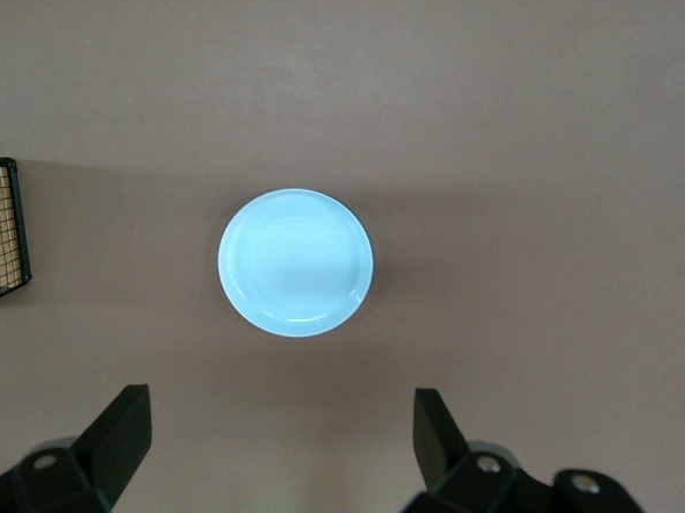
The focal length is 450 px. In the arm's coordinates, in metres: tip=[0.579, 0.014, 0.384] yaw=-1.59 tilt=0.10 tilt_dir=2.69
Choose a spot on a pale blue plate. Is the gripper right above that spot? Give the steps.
Pale blue plate: pixel (294, 254)
Going straight down, the gripper lands at: (317, 220)
Gap right in the image: about -0.028 m
Gap up in the image: about -0.042 m
Image right, in the arm's axes = (cos(yaw), sin(yaw)) = (cos(-1.59), sin(-1.59)) = (-0.019, -1.000)
Image up, in the arm's axes = (-sin(yaw), cos(yaw)) = (1.000, -0.019)
Move = gap right * image right + gap up * image up = -0.028 * (-0.019, -1.000) + (-0.042) * (1.000, -0.019) = (-0.041, 0.029) m
Goal = tip + move = (0.579, 0.014) + (-0.041, 0.029) = (0.538, 0.043) m
Distance to move = sqrt((-0.041)^2 + 0.029^2) = 0.050 m
Lined up (within 0.02 m)? 0.050 >= 0.02, so no
